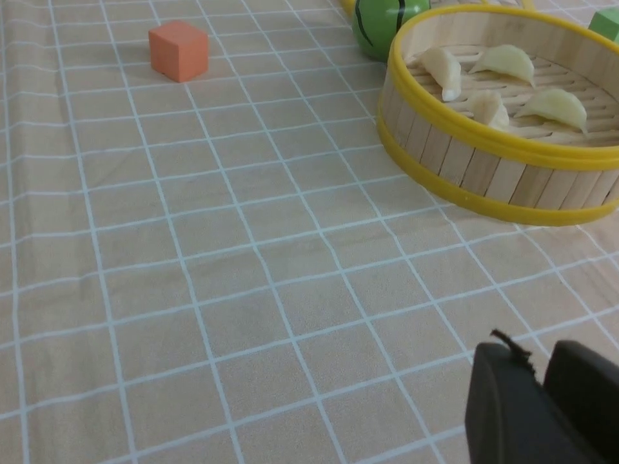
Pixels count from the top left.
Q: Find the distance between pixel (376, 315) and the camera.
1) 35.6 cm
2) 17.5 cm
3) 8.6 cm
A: 1
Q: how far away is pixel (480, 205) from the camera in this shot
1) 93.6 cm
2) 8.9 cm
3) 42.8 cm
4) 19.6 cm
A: 3
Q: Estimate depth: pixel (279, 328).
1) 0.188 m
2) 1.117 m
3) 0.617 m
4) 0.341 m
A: 4
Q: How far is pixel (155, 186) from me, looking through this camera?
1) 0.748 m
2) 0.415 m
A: 2
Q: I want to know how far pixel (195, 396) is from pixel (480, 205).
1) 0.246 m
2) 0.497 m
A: 1
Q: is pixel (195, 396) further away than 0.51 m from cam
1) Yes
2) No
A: 2
